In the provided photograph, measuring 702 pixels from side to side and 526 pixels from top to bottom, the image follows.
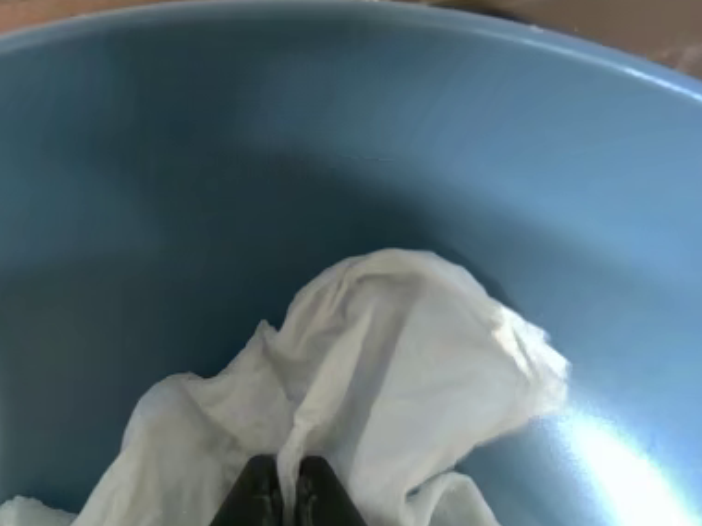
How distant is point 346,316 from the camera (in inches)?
4.04

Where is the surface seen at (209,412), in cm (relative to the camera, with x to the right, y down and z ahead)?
(-2.5, 2.6, 10.2)

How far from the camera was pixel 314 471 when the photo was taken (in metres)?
0.084

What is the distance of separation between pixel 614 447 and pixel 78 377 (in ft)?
0.309

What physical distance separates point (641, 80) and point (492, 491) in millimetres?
74

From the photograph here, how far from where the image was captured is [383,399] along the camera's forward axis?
10.1cm

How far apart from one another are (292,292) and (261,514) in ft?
0.137

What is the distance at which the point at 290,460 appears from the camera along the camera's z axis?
0.097 metres

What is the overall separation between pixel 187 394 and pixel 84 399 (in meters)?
0.019

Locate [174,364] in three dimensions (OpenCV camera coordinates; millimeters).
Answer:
(-32, 18, 106)

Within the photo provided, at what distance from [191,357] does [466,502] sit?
0.054 meters

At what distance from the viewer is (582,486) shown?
108mm

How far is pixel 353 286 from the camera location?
103 mm

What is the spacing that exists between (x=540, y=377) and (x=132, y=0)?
0.103m

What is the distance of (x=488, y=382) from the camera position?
0.104m

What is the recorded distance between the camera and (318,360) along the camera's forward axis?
0.102 metres

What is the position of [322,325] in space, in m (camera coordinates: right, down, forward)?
(-0.005, 0.011, 0.103)

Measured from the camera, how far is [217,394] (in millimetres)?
103
